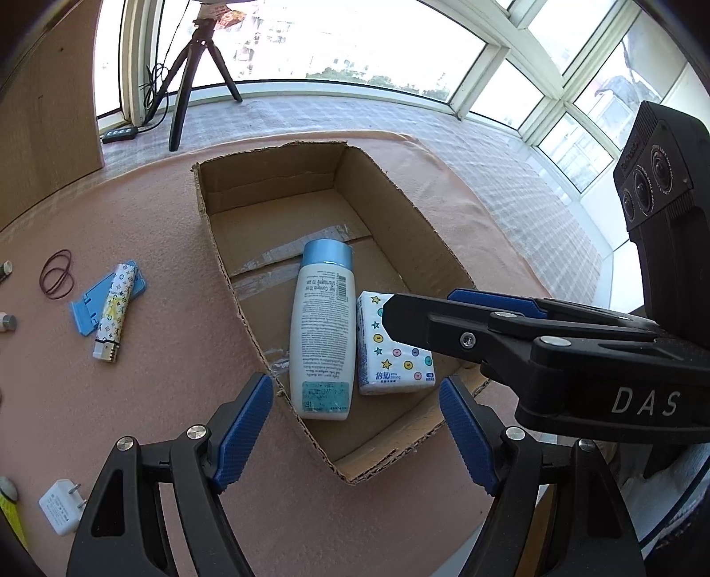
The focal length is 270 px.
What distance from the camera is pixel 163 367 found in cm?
16.2

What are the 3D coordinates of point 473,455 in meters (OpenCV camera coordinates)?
(0.038, 0.049, 0.073)

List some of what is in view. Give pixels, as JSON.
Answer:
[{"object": "patterned lighter", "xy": [113, 320]}]

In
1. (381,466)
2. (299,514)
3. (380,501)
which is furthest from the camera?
(380,501)

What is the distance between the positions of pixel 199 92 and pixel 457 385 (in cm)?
56.9

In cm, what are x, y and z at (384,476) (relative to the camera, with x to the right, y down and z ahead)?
(2.1, 13.4, 17.8)

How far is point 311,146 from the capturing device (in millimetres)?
236

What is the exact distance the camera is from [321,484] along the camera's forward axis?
0.163 m

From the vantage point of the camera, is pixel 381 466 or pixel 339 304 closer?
pixel 381 466

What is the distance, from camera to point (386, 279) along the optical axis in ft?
0.862

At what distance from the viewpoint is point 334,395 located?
16.6 cm

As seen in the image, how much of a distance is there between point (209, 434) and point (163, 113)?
51.2cm

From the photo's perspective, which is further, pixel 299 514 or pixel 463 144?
pixel 463 144

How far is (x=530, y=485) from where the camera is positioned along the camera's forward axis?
46mm

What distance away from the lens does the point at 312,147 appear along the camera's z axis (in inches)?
9.35

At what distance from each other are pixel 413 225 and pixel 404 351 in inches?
4.66

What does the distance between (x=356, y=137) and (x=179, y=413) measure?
443 mm

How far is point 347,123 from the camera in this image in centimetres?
42.1
